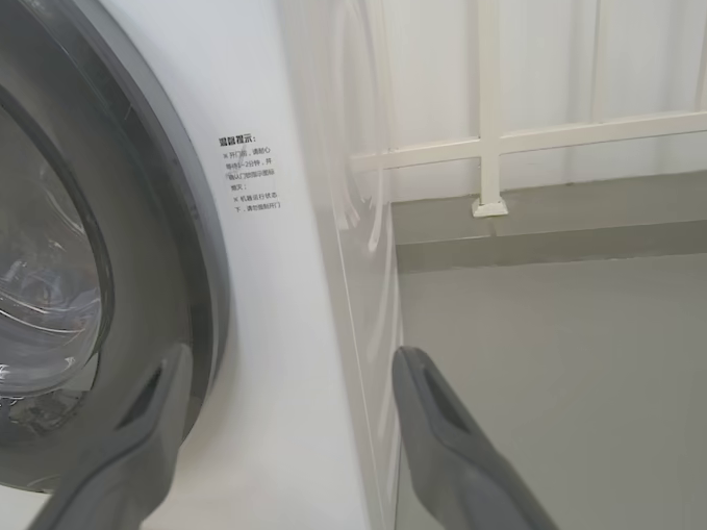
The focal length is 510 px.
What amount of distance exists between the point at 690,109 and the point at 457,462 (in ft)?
4.56

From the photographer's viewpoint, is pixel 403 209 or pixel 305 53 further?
pixel 403 209

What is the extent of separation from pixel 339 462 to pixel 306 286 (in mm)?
168

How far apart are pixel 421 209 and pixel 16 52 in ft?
3.85

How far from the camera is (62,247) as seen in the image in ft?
1.30

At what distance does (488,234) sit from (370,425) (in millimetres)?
838

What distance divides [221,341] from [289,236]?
3.57 inches

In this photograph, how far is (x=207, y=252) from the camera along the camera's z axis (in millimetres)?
317

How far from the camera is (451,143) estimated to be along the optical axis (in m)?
1.28

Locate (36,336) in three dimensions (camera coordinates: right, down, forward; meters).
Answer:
(-0.302, 0.067, 0.443)

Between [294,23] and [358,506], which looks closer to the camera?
[294,23]

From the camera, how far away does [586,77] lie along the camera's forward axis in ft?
4.01

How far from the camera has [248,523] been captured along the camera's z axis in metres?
0.47

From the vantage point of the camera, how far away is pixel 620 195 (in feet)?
4.19

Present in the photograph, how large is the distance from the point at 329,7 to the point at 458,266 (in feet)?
3.05

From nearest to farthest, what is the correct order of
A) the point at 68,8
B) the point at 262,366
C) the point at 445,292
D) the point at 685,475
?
the point at 68,8
the point at 262,366
the point at 685,475
the point at 445,292

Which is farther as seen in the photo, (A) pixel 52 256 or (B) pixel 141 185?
(A) pixel 52 256

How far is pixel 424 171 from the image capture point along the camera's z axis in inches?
53.21

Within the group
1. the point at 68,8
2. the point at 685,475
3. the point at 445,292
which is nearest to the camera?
the point at 68,8

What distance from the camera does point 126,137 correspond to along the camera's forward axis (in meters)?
0.28

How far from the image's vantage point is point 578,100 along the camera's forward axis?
124.3 centimetres

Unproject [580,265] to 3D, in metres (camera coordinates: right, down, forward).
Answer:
(0.489, 0.004, 1.201)

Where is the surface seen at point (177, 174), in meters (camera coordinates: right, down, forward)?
(-0.105, -0.054, 0.297)
